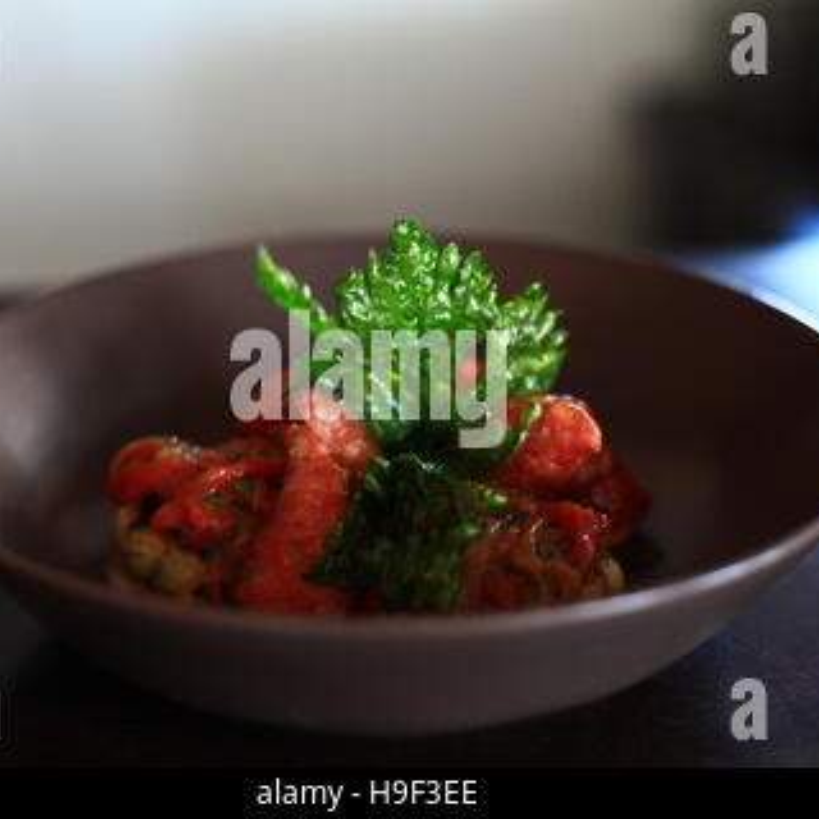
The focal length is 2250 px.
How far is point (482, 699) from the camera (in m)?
0.418
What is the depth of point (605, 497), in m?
0.499
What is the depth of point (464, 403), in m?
0.485
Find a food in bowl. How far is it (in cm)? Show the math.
Pixel: (387, 461)
Opposite edges: (116, 523), (592, 421)
Span in the image = √((592 - 116)² + (523 - 421)²) = 487 px
True span ≈ 10.4 cm
Depth = focal length · true span / span in the image = 2250 · 10.4 / 487 = 48.0 cm
